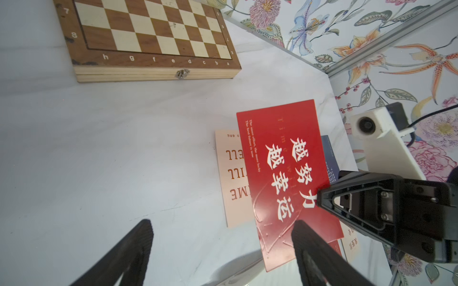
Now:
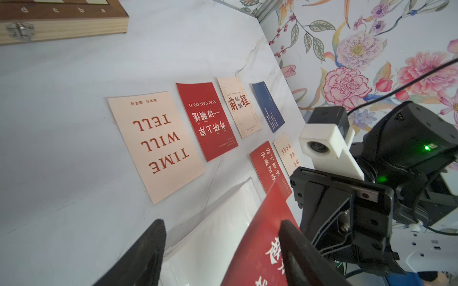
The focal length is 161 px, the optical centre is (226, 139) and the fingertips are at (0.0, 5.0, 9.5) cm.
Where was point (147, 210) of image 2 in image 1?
[222, 231]
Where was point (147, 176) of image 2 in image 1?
[227, 201]
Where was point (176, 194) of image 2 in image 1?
[244, 225]
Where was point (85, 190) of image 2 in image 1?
[188, 198]
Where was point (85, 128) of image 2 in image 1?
[197, 148]
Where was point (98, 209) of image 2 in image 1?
[192, 217]
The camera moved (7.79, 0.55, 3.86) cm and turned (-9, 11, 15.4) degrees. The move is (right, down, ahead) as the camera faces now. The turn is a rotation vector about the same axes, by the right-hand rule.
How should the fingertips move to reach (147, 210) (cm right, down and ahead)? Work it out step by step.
In image 1: (222, 231)
Lens distortion: small
With the camera's turn undone = (222, 231) rotated by (9, -11, -15.4) degrees = (212, 203)
Disparity in x = 212 − 147 = 65 px
Pixels from centre = 212 − 226 = -14 px
Depth = (focal length × move right − pixels from centre × move ahead) ÷ disparity = (161 × 7.79 − (-14) × 3.86) ÷ 65 = (1254.19 − (-54.04)) ÷ 65 = 1308.23 ÷ 65 = 20.1 cm
Right of the camera ≈ -9.9 cm
Down from the camera ≈ 8.3 cm
Offset = (right, down, depth) − fingertips = (-9.9, 8.3, 20.1) − (0.0, 5.0, 9.5) = (-9.9, 3.3, 10.6) cm
Would closing now pinch that exact spot? no
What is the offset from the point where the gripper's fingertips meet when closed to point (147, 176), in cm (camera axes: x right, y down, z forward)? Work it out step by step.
In image 1: (227, 201)
Lens distortion: small
With the camera's turn undone = (227, 201) rotated by (9, -11, -15.4) degrees = (209, 176)
Disparity in x = 209 − 147 = 62 px
Pixels from centre = 209 − 226 = -17 px
Depth = (focal length × move right − pixels from centre × move ahead) ÷ disparity = (161 × 7.79 − (-17) × 3.86) ÷ 62 = (1254.19 − (-65.62)) ÷ 62 = 1319.81 ÷ 62 = 21.3 cm
Right of the camera ≈ -10.6 cm
Down from the camera ≈ 4.6 cm
Offset = (right, down, depth) − fingertips = (-10.6, 4.6, 21.3) − (0.0, 5.0, 9.5) = (-10.6, -0.4, 11.8) cm
Would closing now pinch that exact spot? no
